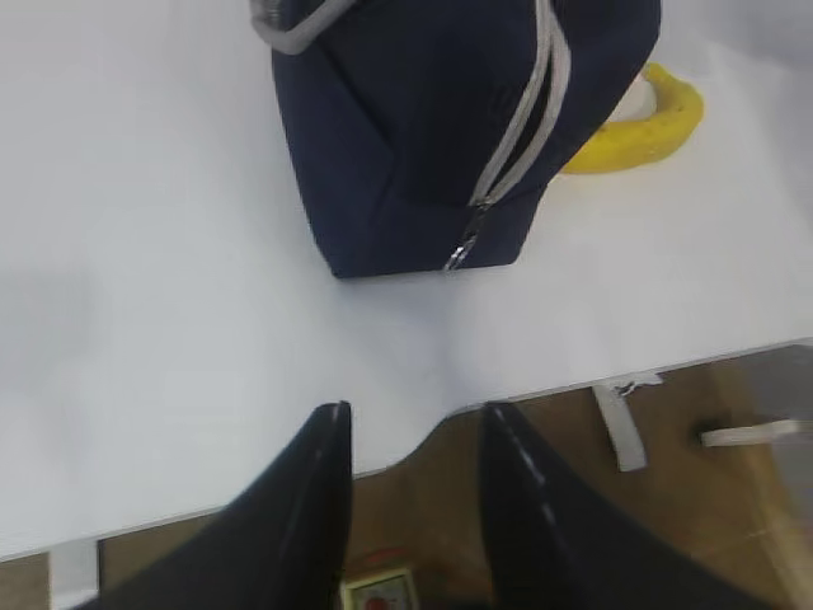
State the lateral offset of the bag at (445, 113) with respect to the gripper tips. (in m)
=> That's 0.014m to the right.
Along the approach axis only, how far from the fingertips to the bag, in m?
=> 0.203m from the fingertips.
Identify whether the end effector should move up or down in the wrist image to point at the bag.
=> Up, in the image.
